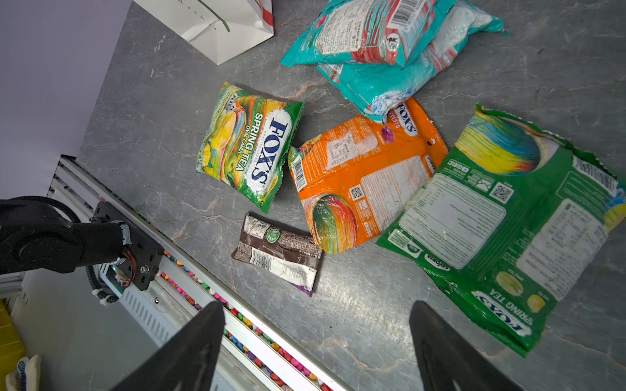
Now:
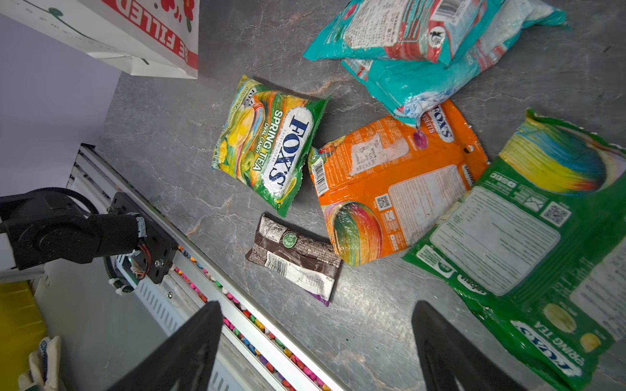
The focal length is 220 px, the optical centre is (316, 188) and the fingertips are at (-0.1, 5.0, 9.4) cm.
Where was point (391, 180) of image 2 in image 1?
[362, 172]
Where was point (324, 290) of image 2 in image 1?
[307, 281]
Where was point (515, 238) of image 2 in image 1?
[470, 216]
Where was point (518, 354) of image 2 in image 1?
[479, 322]
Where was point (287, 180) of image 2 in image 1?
[269, 178]
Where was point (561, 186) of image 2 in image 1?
[505, 168]
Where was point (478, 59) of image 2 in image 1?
[433, 62]
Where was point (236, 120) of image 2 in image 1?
[218, 124]
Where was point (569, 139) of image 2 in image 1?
[511, 128]
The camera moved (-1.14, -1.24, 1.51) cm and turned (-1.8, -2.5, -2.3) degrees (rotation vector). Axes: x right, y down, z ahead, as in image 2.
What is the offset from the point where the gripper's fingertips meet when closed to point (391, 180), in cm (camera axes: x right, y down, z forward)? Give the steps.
Match in image 1: (362, 172)
Lens distortion: small
Corrected for the turn = (362, 172) rotated by (1.8, 2.5, 2.3) degrees = (373, 167)
Shift in x = 373 − 391 = -18 px
Pixels from centre = 373 − 316 = 57 px
Depth = (focal length × move right − pixels from centre × move ahead) ÷ shift = (220 × (-1.14) − 57 × 1.51) ÷ (-18) = (-250.8 − 86.07) ÷ (-18) = -336.87 ÷ (-18) = 18.7 cm
Right of the camera = (x − centre x) × depth ÷ focal length = (391 − 316) × 18.7 ÷ 220 = 6.4 cm
Down from the camera = (y − centre y) × depth ÷ focal length = (180 − 188) × 18.7 ÷ 220 = -0.7 cm
From the fingertips = (right, down, depth) − fingertips = (6.4, -0.7, 18.7) − (-0.1, 5.0, 9.4) = (6.5, -5.7, 9.3) cm
Between the fingers? no
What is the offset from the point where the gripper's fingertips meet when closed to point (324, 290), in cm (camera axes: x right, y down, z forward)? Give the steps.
Match in image 1: (307, 281)
Lens distortion: small
Corrected for the turn = (307, 281) rotated by (1.8, 2.5, 2.3) degrees = (313, 273)
Shift in y = 273 − 290 = -17 px
Pixels from centre = 273 − 188 = 85 px
Depth = (focal length × move down − pixels from centre × move ahead) ÷ shift = (220 × (-1.24) − 85 × 1.51) ÷ (-17) = (-272.8 − 128.35) ÷ (-17) = -401.15 ÷ (-17) = 23.6 cm
Right of the camera ≈ 0.8 cm
Down from the camera ≈ 10.3 cm
From the fingertips = (right, down, depth) − fingertips = (0.8, 10.3, 23.6) − (-0.1, 5.0, 9.4) = (0.9, 5.3, 14.2) cm
Between the fingers? no
